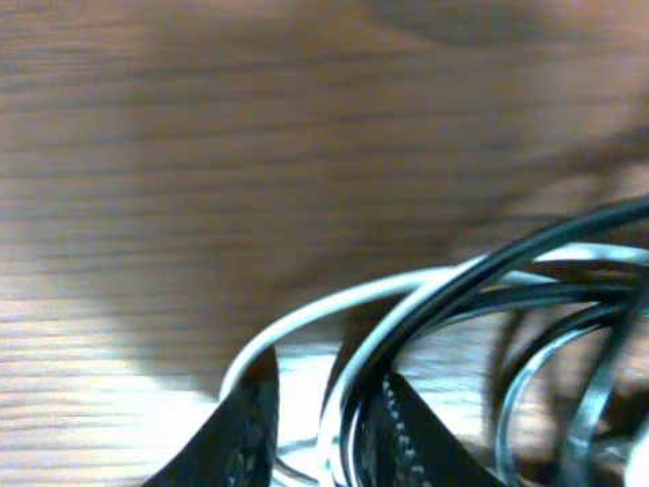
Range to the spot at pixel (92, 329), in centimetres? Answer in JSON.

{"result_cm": 9}

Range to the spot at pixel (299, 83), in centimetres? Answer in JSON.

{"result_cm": 8}

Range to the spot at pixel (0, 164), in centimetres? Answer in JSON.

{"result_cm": 8}

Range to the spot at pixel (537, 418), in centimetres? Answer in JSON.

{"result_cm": 10}

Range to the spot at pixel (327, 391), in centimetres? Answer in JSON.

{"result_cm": 10}

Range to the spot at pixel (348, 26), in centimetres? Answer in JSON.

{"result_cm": 7}

